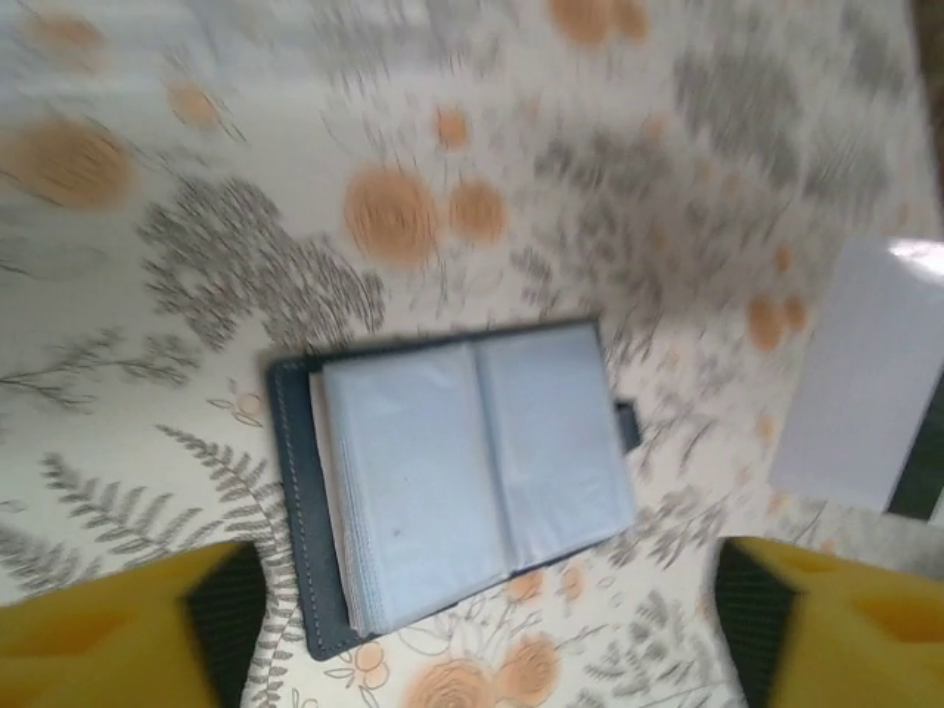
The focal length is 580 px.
Is the gripper's aim off the wallet seen at column 453, row 465 by no more than 1.1 inches? Write 1 for yes and 0 for no.

0

Find the gripper displacement, left-right and up-down in the camera view, that aligns it with the card holder seen at column 329, row 633. I need it in inches. Roughly is fine.

left: 2; down: 4

Tool tip moves 7.3 inches along its heading. Still short of the wallet seen at column 453, row 465 afterwards? Write 1 for yes and 0 for no.

0

